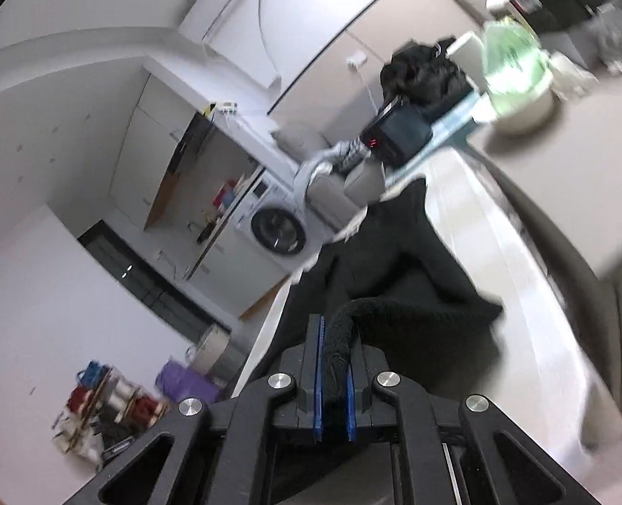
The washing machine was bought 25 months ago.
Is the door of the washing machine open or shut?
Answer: The washing machine door is shut.
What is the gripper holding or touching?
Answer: The gripper is holding part of a piece of dark fabric.
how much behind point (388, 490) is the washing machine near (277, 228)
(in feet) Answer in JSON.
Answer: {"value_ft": 7.7}
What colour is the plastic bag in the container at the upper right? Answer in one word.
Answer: Green
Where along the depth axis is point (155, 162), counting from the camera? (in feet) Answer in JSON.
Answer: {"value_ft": 9.1}
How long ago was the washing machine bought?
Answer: 25 months ago
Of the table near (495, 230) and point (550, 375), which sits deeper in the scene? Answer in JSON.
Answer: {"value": "table near (495, 230)"}
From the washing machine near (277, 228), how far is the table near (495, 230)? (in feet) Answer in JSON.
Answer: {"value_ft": 7.5}
